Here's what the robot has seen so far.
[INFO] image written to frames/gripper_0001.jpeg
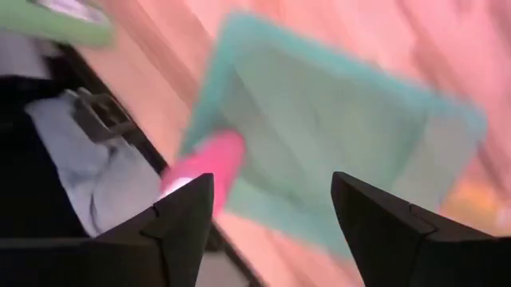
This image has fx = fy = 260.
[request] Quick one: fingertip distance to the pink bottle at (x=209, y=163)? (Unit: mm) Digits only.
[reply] 109
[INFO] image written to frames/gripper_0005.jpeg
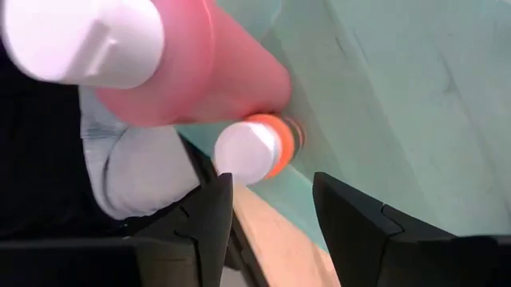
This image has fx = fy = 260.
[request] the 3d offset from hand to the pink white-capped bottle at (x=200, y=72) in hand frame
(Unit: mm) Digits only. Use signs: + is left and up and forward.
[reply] [26, 48, -17]
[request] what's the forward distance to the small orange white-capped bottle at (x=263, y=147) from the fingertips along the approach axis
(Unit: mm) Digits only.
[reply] 5
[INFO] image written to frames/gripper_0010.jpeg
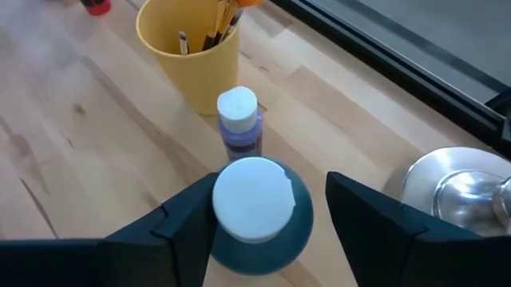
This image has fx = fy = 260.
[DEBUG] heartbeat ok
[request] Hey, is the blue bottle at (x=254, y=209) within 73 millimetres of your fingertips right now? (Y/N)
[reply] Y.
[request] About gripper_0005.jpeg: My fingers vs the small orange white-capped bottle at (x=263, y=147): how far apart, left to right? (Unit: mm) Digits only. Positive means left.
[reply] 6
